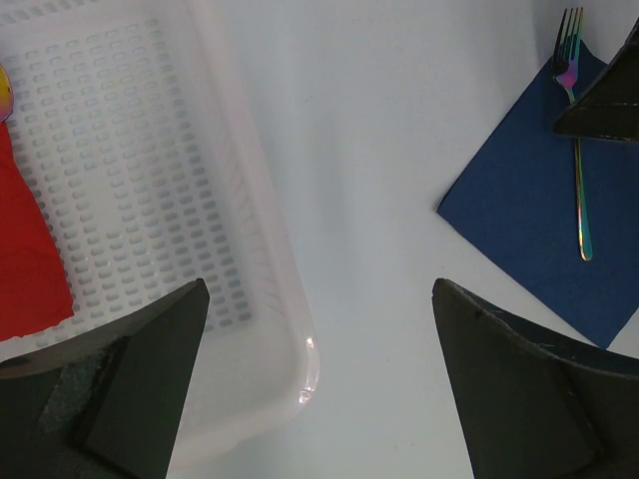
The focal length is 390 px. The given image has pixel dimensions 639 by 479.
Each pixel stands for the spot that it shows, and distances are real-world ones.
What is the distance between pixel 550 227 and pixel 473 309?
28.6 cm

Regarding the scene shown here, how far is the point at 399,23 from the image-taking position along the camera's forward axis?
0.332 meters

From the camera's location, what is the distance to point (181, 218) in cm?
31.7

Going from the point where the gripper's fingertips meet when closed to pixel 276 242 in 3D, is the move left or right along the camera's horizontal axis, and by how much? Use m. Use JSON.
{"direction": "left", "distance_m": 0.025}

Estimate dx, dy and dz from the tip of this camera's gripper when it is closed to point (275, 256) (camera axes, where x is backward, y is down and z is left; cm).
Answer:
(-7.6, -0.9, 2.6)

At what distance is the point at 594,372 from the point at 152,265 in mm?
313

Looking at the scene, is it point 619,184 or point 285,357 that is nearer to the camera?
point 285,357

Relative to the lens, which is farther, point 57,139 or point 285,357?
point 57,139

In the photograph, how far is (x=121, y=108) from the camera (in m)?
0.312

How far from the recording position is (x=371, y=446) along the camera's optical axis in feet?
1.125

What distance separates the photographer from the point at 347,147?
1.090 feet

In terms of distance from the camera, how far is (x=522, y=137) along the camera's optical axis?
1.122 ft

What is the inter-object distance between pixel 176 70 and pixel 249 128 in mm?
144

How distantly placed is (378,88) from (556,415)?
30.8 centimetres

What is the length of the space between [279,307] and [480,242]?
19.7cm

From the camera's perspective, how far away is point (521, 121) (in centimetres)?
34.1

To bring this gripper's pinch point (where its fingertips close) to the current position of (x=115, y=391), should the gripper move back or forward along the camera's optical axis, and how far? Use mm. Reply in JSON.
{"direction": "back", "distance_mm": 65}

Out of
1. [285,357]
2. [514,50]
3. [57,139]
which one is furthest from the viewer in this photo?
[514,50]

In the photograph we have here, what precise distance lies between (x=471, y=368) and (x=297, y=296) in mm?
129

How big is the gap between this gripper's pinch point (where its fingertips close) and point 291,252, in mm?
81

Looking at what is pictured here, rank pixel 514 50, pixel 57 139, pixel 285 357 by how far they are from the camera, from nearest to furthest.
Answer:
pixel 285 357, pixel 57 139, pixel 514 50

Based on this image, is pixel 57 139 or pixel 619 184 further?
pixel 619 184

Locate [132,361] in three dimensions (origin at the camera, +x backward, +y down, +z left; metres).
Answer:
(-0.092, 0.028, 0.045)

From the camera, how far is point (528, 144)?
1.124ft

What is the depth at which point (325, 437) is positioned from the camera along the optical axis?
1.114 ft

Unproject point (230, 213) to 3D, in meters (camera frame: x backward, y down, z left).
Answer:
(-0.321, -0.024, 0.076)

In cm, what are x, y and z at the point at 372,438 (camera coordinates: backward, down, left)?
(-34.3, 17.3, -4.4)
